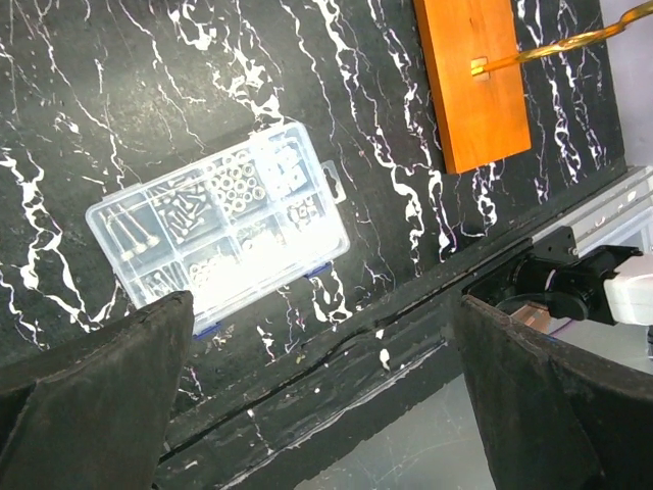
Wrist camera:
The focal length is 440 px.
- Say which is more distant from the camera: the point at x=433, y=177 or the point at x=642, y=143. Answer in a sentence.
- Out of the point at x=433, y=177 and the point at x=642, y=143, the one further from the camera is the point at x=642, y=143.
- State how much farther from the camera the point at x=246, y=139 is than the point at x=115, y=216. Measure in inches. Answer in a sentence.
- How much farther the point at x=246, y=139 is than the point at x=115, y=216 from the camera: 2.8 inches.
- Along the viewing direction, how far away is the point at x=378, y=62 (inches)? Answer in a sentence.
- In camera coordinates, the point at x=378, y=62 has a depth of 18.6 inches.
